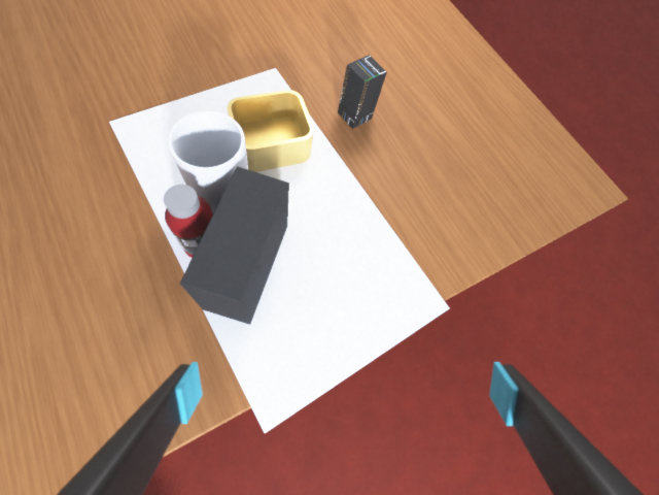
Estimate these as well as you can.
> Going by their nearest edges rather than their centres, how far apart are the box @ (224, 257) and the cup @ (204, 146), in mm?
5
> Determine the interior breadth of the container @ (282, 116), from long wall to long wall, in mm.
76
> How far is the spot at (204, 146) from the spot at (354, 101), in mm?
213
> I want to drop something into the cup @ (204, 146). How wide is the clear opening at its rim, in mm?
69
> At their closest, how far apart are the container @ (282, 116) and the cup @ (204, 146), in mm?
10
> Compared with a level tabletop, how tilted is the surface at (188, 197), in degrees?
0
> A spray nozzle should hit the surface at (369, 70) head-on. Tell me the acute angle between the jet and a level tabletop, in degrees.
90
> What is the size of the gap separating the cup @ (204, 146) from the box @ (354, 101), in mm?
178
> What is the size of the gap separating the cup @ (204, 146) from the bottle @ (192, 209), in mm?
11
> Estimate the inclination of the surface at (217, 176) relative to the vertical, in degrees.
0
